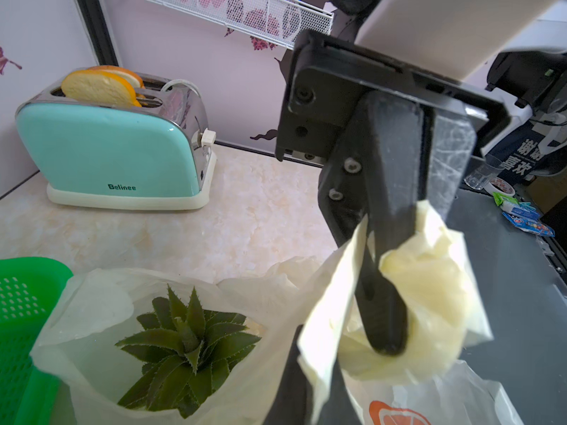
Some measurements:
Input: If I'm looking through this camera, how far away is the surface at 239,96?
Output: 67.6 centimeters
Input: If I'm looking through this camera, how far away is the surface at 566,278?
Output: 49.8 centimeters
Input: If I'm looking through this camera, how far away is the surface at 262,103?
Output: 67.7 centimeters
